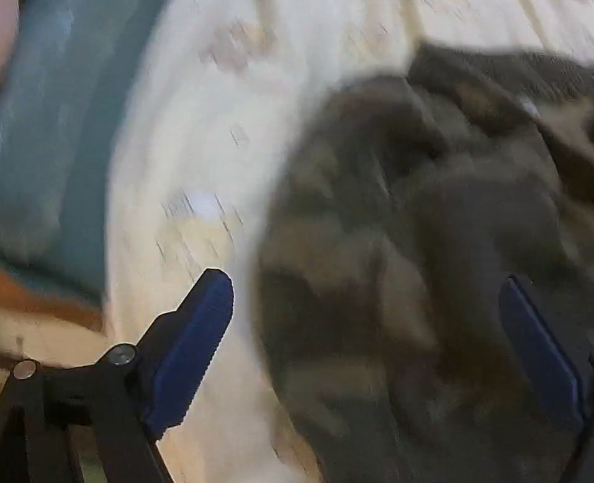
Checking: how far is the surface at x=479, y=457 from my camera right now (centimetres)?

about 17.0 cm

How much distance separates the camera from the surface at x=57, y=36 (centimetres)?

about 17.9 cm

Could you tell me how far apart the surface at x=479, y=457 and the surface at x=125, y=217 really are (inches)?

about 9.6 in

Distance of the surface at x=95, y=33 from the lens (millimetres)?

about 212 mm

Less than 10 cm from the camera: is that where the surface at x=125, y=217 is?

no

